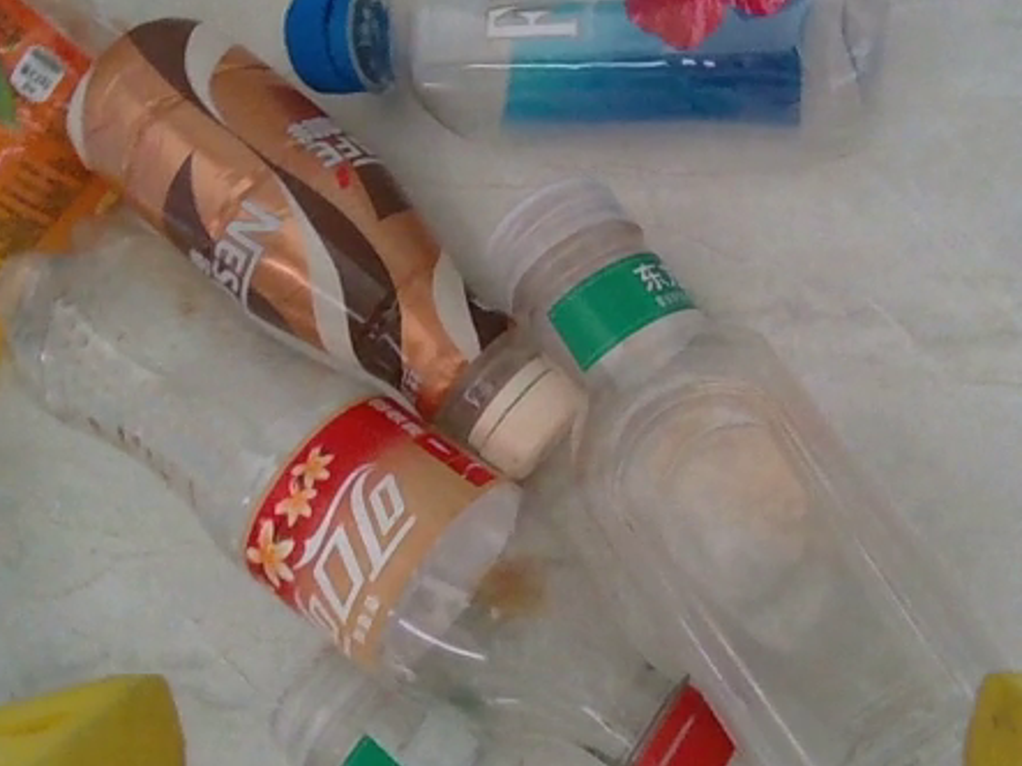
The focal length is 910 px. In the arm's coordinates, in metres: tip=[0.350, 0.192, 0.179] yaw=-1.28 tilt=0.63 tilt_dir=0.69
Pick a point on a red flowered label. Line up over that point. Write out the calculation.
Red flowered label: pixel (351, 515)
Spot straight below the gripper: (714, 594)
Gap right in the picture ~ -0.084 m
Gap up in the picture ~ 0.018 m
Picture right, in the arm's axes = (cos(yaw), sin(yaw)) = (cos(-1.28), sin(-1.28)) = (0.287, -0.958)
Picture up, in the arm's axes = (-sin(yaw), cos(yaw)) = (0.958, 0.287)
Move = gap right * picture right + gap up * picture up = -0.084 * (0.287, -0.958) + 0.018 * (0.958, 0.287) = (-0.007, 0.086) m
Goal = tip + move = (0.350, 0.192) + (-0.007, 0.086) = (0.343, 0.278) m
Distance to move = sqrt((-0.007)**2 + 0.086**2) = 0.086 m
Lined up before moving (within 0.02 m)? 0.086 >= 0.02, so no
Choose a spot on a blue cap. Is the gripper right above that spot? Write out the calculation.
Blue cap: pixel (317, 21)
Spot straight below the gripper: (714, 594)
Gap right in the picture ~ -0.107 m
Gap up in the picture ~ 0.155 m
Picture right, in the arm's axes = (cos(yaw), sin(yaw)) = (cos(-1.28), sin(-1.28)) = (0.287, -0.958)
Picture up, in the arm's axes = (-sin(yaw), cos(yaw)) = (0.958, 0.287)
Move = gap right * picture right + gap up * picture up = -0.107 * (0.287, -0.958) + 0.155 * (0.958, 0.287) = (0.118, 0.147) m
Goal = tip + move = (0.350, 0.192) + (0.118, 0.147) = (0.468, 0.339) m
Distance to move = sqrt(0.118**2 + 0.147**2) = 0.189 m
Lined up (within 0.02 m)? 0.189 >= 0.02, so no
